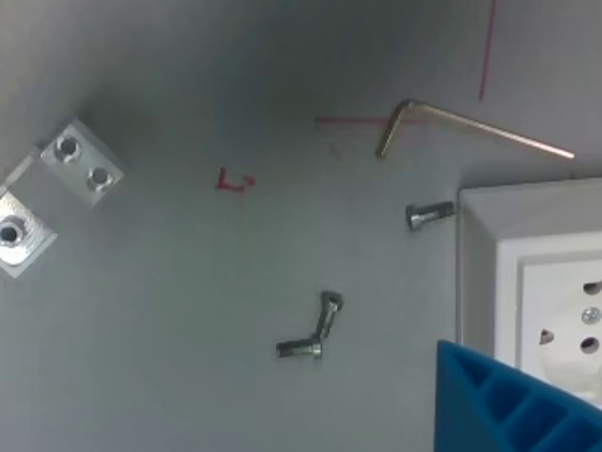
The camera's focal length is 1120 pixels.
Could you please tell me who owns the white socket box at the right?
I'm sorry, but the photo can't show who owns it.
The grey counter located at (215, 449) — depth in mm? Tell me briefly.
Around 383 millimeters.
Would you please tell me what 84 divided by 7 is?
It is 12.
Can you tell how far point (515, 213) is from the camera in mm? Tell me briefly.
Somewhere near 334 millimeters.
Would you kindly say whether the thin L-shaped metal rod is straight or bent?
It is bent.
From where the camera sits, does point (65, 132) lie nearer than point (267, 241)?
yep
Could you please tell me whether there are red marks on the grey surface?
Yes, there are.
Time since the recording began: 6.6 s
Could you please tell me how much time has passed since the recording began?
6.6 seconds have passed since the recording began.
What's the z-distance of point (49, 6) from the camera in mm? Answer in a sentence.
I'd say 326 millimeters.
